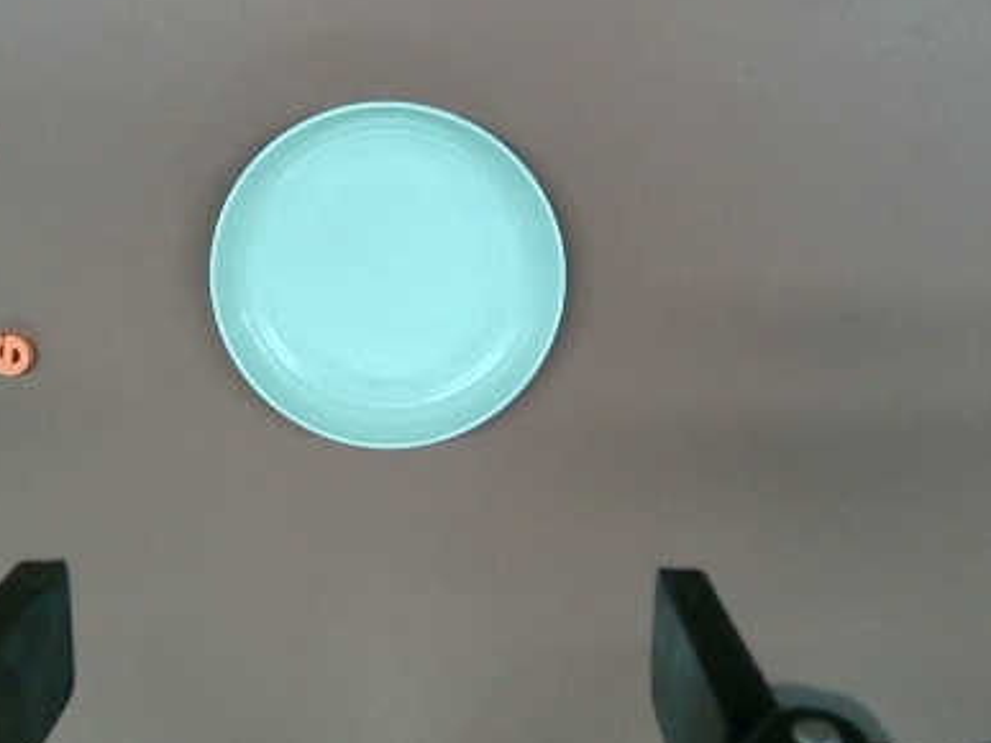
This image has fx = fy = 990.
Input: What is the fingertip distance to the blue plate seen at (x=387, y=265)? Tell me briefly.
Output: Estimated at 41.2 cm.
